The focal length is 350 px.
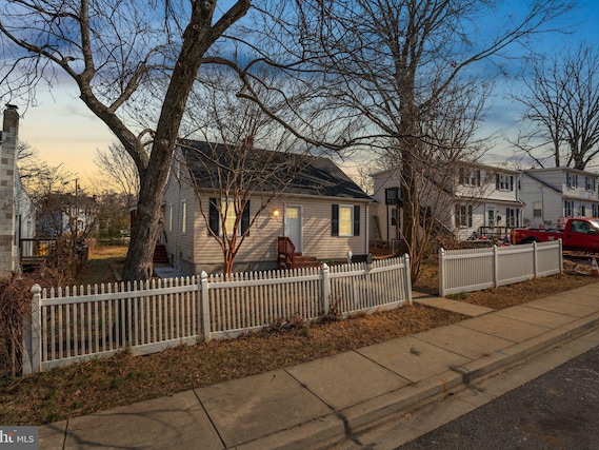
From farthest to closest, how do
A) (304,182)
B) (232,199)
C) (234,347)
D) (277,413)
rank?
(304,182) > (232,199) > (234,347) > (277,413)

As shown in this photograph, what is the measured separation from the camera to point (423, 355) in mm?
4979

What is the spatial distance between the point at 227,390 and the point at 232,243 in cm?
695

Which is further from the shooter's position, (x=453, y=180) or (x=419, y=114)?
(x=453, y=180)

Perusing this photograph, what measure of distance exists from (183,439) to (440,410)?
8.59 feet

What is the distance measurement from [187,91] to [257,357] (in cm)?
399

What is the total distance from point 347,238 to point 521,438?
1233 cm

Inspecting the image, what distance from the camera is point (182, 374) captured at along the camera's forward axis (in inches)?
170

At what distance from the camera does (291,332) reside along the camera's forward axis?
582 centimetres

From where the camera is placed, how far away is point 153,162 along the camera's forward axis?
529 cm

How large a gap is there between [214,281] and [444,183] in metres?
6.91

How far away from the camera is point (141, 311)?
4.96m

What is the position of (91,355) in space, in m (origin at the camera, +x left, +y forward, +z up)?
(2.71, 4.60, -1.70)

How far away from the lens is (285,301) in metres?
6.08

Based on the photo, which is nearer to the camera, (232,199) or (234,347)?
(234,347)

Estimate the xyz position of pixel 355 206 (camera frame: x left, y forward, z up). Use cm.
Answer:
(-251, 1575, 85)

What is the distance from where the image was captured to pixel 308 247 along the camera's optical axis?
14.5 m

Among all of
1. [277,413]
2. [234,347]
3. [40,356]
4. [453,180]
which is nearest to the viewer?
[277,413]

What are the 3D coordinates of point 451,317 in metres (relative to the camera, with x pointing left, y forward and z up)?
(-2.99, 6.90, -1.83)

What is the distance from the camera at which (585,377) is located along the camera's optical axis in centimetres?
446

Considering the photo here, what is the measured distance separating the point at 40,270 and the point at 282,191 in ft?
27.1

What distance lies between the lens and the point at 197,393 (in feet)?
12.7

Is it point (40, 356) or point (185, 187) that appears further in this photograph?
point (185, 187)
